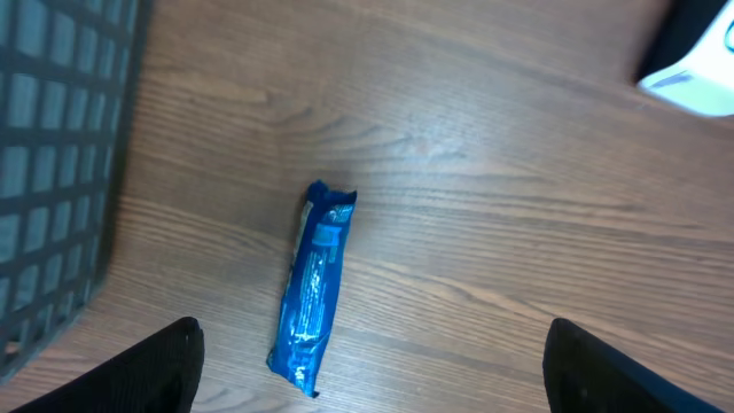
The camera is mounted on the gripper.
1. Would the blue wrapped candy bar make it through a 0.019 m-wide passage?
nope
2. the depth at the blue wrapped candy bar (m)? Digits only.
0.316
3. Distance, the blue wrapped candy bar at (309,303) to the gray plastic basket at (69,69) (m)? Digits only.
0.227
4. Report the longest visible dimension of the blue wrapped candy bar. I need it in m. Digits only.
0.170
